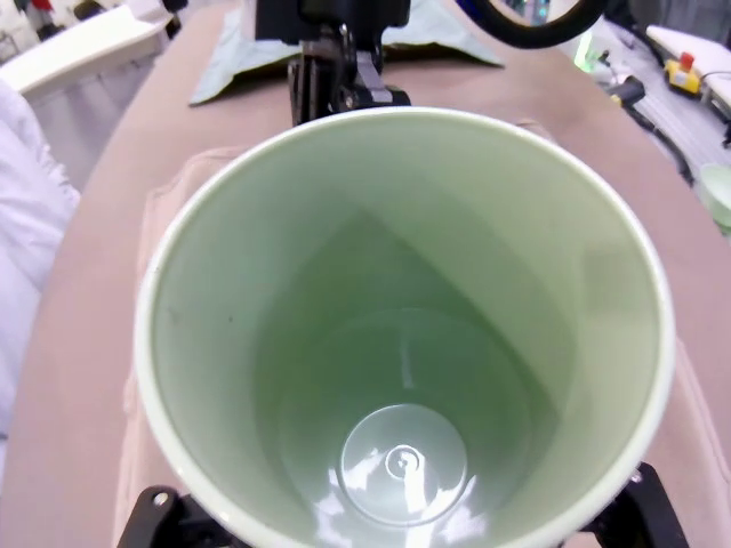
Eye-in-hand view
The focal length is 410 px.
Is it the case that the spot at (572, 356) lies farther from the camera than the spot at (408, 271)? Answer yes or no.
No.
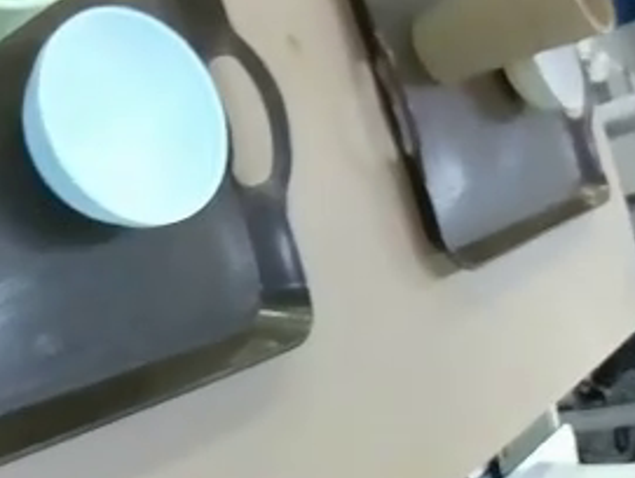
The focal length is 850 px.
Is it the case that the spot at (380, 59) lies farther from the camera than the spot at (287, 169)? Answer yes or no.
Yes.
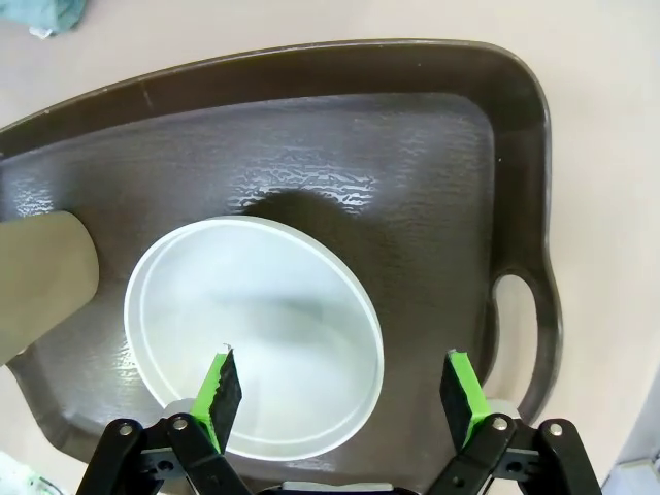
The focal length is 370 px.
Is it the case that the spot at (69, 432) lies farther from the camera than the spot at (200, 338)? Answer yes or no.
Yes.
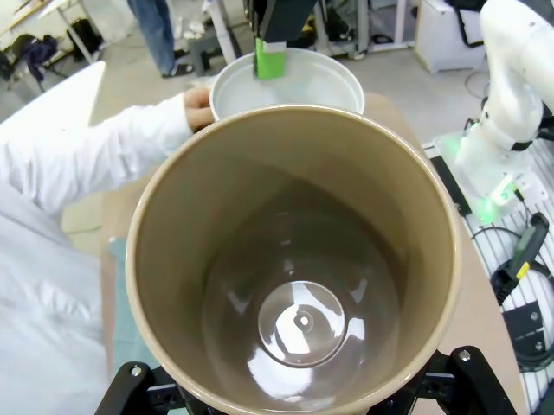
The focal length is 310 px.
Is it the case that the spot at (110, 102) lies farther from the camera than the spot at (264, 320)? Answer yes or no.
Yes.
